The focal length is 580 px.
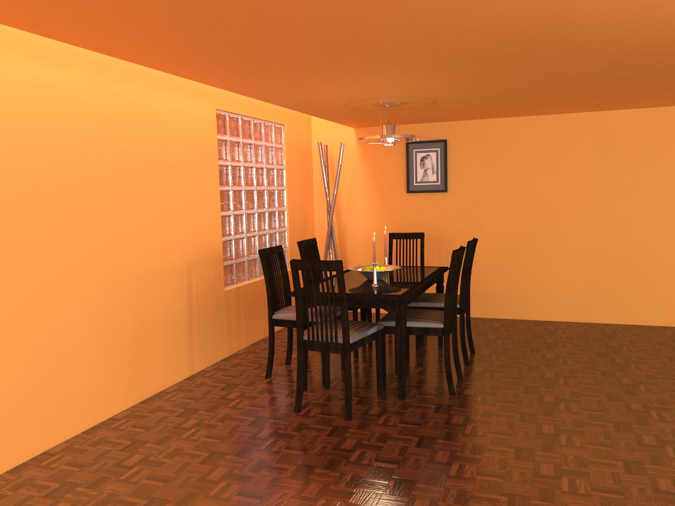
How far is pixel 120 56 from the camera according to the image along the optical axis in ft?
7.95

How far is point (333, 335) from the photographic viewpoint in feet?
9.69

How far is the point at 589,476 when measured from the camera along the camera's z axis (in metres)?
2.27

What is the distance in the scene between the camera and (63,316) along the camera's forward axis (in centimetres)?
274

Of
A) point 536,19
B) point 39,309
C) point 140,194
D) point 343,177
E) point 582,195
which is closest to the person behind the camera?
point 536,19

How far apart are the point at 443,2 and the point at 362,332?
1.70 metres

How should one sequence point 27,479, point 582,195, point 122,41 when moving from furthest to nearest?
point 582,195, point 27,479, point 122,41

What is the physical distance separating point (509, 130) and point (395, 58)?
8.50 feet

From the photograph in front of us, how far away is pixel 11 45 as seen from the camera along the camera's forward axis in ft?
8.08

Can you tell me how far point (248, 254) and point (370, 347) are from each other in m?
1.14

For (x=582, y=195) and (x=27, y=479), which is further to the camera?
(x=582, y=195)

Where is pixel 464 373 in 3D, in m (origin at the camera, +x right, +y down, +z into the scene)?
(0.78, 0.74, 3.60)

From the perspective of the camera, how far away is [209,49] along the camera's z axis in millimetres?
2356

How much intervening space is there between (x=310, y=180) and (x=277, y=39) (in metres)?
3.25

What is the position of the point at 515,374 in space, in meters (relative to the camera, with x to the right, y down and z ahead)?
(1.08, 0.74, 3.54)

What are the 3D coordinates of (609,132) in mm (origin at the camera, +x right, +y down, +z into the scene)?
(2157, -954, 4638)

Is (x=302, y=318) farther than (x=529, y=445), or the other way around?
(x=302, y=318)

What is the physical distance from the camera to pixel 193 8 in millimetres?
1840

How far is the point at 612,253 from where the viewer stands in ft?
15.5

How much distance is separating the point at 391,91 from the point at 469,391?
179cm

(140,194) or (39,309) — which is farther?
(140,194)

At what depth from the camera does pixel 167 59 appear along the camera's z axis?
2504 mm

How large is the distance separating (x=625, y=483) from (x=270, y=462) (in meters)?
1.40
